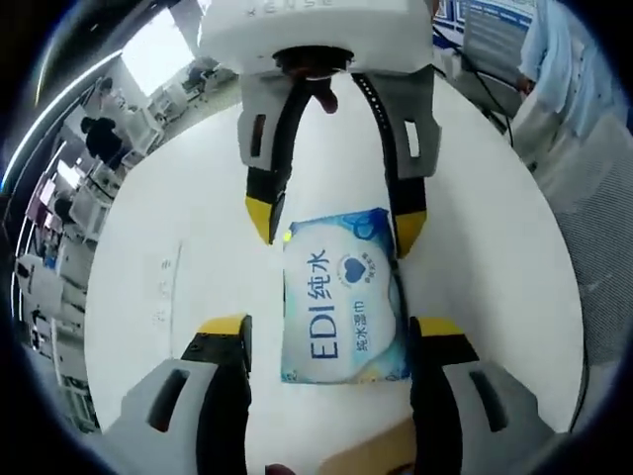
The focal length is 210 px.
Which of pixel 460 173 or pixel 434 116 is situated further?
pixel 434 116

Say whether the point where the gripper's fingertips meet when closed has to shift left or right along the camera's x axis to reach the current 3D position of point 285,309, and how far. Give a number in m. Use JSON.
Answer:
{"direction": "left", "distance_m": 0.026}

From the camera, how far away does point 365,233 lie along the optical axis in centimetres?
15.0

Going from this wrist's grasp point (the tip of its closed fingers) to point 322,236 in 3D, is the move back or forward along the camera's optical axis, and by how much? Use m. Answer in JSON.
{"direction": "forward", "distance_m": 0.025}

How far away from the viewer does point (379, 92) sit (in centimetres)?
8.2

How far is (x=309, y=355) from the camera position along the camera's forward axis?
0.387ft

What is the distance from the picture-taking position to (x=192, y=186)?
0.34 m

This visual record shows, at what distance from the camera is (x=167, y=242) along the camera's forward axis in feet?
0.94

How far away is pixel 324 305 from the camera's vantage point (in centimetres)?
12.8

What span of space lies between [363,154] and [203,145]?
0.38 meters

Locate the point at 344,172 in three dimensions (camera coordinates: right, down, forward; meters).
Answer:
(0.025, -0.073, 0.265)

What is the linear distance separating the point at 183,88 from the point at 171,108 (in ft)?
1.47

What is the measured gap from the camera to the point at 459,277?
0.17 m

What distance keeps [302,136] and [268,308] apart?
0.27 m

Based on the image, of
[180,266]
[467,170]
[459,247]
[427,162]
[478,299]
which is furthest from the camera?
[180,266]

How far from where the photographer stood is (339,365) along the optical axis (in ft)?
0.36

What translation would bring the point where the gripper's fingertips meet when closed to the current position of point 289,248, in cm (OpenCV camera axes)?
(-2.4, -3.6, 2.9)

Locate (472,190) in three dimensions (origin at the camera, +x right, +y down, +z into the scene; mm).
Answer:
(183, -48, 212)

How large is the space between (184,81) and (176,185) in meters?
4.18

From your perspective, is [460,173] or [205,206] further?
[205,206]

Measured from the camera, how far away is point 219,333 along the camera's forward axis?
0.08 metres

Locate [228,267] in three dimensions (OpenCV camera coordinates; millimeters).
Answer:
(-119, 48, 236)

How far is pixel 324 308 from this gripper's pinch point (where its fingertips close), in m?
0.004

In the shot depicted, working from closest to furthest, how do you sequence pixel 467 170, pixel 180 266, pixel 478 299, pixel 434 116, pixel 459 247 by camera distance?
pixel 478 299 → pixel 459 247 → pixel 467 170 → pixel 180 266 → pixel 434 116

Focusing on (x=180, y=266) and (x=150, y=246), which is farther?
(x=150, y=246)

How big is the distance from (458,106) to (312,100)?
30.2cm

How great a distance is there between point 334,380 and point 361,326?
42 mm
